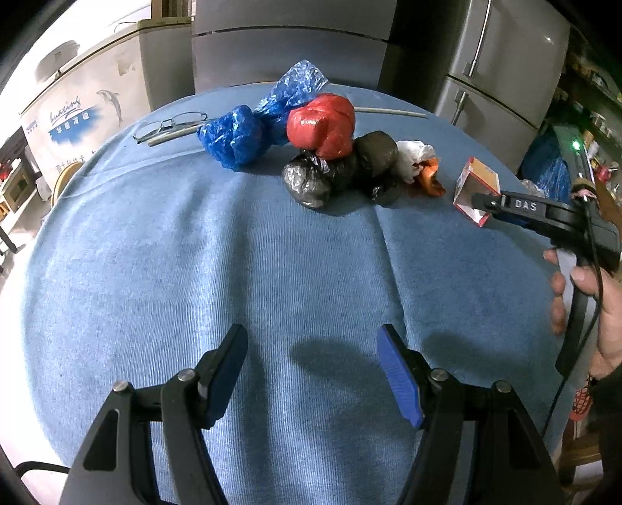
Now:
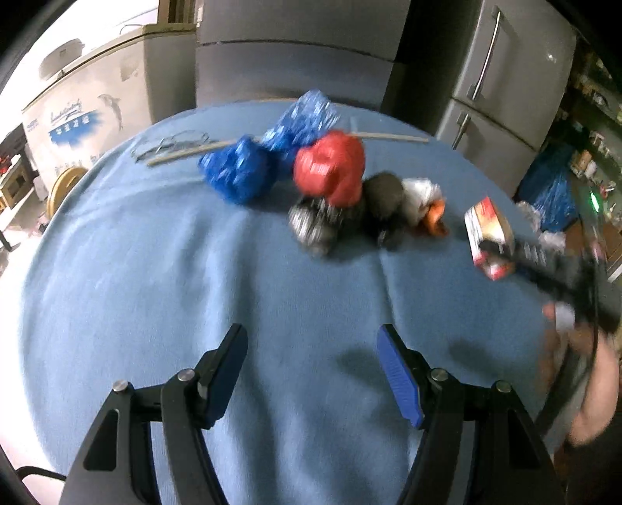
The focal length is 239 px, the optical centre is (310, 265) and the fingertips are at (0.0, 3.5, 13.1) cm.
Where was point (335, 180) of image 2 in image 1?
[325, 131]
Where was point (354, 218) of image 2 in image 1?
[347, 174]
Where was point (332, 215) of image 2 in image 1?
[325, 168]
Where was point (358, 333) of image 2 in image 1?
[356, 285]
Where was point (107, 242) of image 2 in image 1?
[109, 215]
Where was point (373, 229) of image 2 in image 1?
[367, 187]
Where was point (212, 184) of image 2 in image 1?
[209, 150]
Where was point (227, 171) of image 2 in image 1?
[224, 136]
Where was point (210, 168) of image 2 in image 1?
[207, 135]
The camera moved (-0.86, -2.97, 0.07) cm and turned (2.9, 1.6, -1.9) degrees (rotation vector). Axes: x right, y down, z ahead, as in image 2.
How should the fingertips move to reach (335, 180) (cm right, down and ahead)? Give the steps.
Match in image 1: (325, 131)
Lens distortion: too large to triangulate
Depth ≈ 16.1 cm
Right of the camera ≈ 1.8 cm
Down from the camera ≈ -6.0 cm
Offset = (right, down, depth) - fingertips = (1.8, -6.0, 16.1) - (0.0, 3.5, 13.1) = (1.8, -9.5, 3.0) cm
Between the fingers? no
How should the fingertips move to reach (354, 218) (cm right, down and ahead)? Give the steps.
Match in image 1: (347, 174)
Lens distortion: too large to triangulate
Depth ≈ 19.8 cm
Right of the camera ≈ 3.8 cm
Down from the camera ≈ -4.0 cm
Offset = (right, down, depth) - fingertips = (3.8, -4.0, 19.8) - (0.0, 3.5, 13.1) = (3.8, -7.5, 6.7) cm
Between the fingers? no
